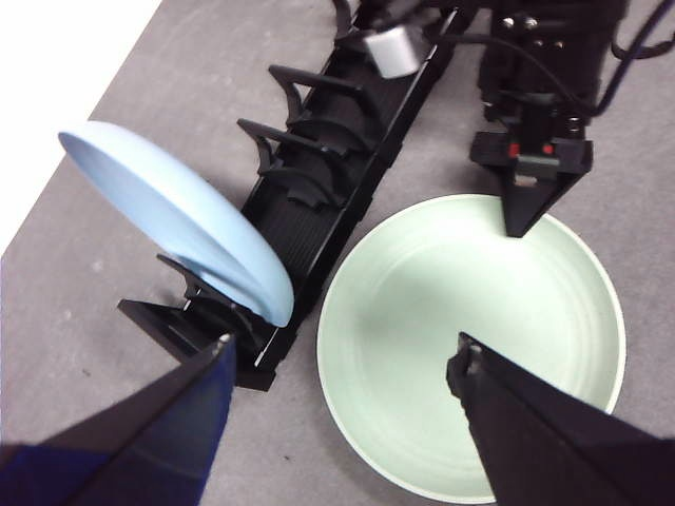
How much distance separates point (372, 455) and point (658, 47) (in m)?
0.343

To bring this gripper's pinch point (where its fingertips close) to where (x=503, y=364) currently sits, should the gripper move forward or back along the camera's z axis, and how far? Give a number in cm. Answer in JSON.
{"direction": "back", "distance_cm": 2.4}

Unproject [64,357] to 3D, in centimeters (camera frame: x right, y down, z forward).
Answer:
(-30.5, 11.4, 52.4)

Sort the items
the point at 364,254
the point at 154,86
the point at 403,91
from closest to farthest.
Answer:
the point at 364,254 → the point at 403,91 → the point at 154,86

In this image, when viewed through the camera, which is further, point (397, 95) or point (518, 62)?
point (397, 95)

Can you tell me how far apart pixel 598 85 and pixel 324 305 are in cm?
23.0

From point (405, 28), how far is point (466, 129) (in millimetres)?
129

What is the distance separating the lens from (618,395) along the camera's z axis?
28.4 cm

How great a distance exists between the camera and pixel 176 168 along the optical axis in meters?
0.266

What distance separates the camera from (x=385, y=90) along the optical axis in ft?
1.378

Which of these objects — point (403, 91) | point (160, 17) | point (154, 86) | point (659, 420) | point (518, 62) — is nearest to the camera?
point (518, 62)

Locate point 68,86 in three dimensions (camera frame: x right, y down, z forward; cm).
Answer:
(-36.4, -21.9, 63.0)

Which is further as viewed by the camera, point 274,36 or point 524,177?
point 274,36

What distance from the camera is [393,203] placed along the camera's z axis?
400 mm

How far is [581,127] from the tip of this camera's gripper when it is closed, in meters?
0.206

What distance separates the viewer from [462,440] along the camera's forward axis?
31.6 centimetres

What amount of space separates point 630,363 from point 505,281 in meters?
0.087

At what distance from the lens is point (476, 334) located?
0.331 metres

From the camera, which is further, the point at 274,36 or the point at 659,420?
the point at 274,36

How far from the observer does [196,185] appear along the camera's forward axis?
267 mm

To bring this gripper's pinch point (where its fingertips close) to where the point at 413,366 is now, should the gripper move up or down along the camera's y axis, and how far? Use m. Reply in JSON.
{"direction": "down", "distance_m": 0.055}

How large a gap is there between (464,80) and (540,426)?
0.367 meters

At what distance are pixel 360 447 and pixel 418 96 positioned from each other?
281mm

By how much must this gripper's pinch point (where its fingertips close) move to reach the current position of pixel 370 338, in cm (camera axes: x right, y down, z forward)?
(2.0, 4.0, 23.8)

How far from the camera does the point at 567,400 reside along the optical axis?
93 mm

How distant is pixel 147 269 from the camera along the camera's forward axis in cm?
51.3

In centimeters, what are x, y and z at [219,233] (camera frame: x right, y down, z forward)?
(-7.0, -1.1, 26.6)
